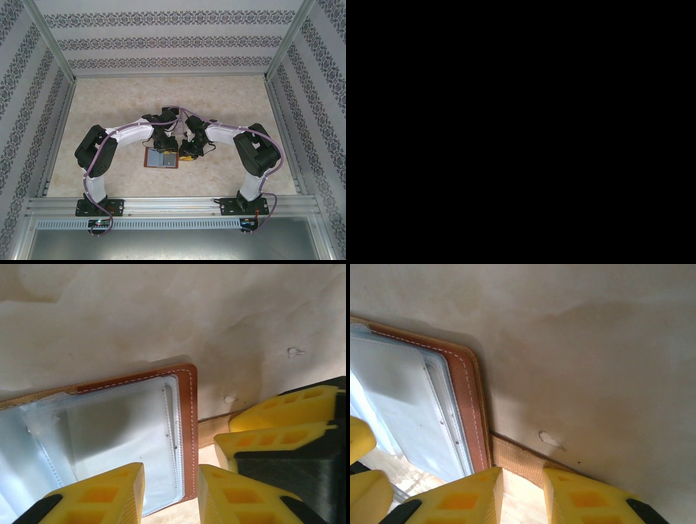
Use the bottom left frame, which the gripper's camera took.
distance from the surface at x=80, y=416 to the surface at x=148, y=273? Use centimeters. A rough figure will do.

about 7 centimetres

What's the depth to the pale grey-blue pockets at x=113, y=432? Use centimeters. A rough figure will do.

about 10 centimetres

Is it the surface at x=80, y=416 or the surface at x=181, y=467 that's farther from the camera?

the surface at x=181, y=467

How far is the surface at x=271, y=492 from where the picture was taken? Use centimeters. A rough figure will do.

about 7 centimetres

How far apart, point to point, are the pale grey-blue pockets at x=113, y=432 and the surface at x=181, y=467? Use centimeters. A rough figure will do.

about 5 centimetres

please estimate depth for the surface at x=132, y=303
Use centimeters. A rough figure will do.

about 9 centimetres

Okay, the surface at x=148, y=273 versus the surface at x=235, y=388: which one's closer to the camera?

the surface at x=148, y=273

